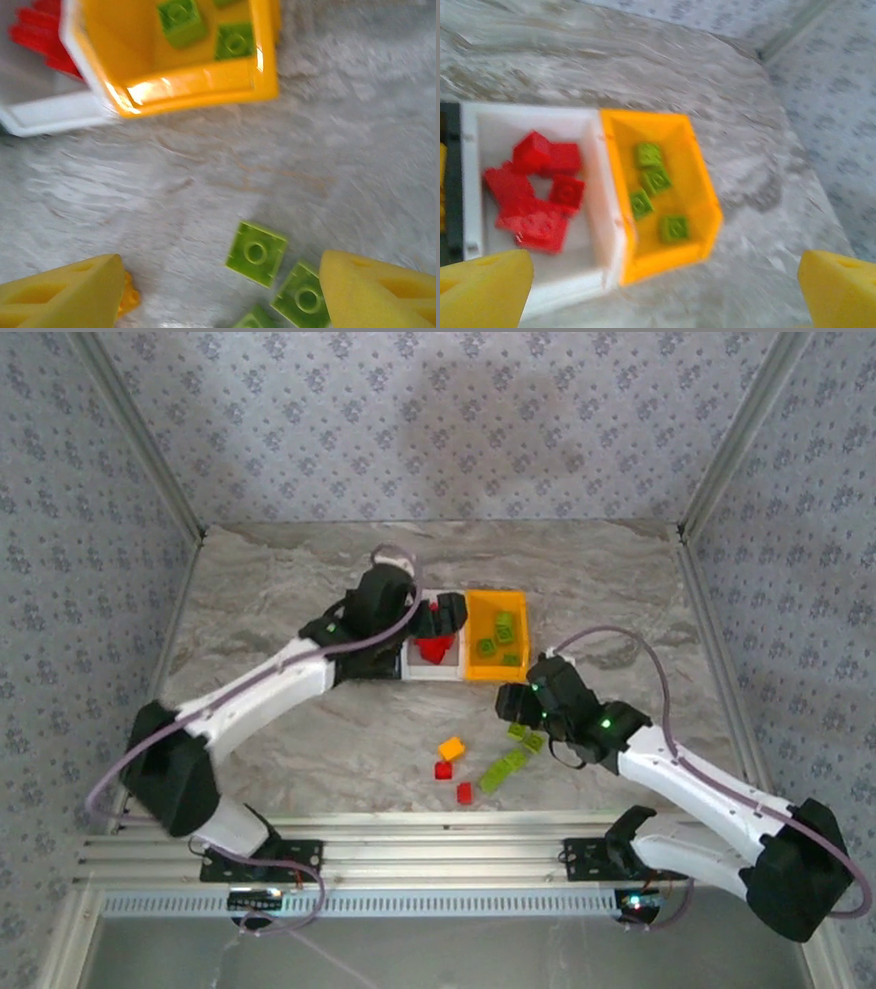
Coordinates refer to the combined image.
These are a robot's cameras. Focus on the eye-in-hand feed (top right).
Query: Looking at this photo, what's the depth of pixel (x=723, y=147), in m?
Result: Around 0.477 metres.
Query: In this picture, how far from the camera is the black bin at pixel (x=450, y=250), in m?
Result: It's roughly 0.181 metres from the lens.
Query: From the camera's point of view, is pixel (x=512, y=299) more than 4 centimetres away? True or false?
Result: true
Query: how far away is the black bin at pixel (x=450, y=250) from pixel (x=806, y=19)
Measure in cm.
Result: Around 78.1 centimetres, point to point.
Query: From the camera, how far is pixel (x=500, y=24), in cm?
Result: Maybe 36.5 centimetres.
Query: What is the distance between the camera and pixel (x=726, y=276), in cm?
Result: 37.1 centimetres from the camera.
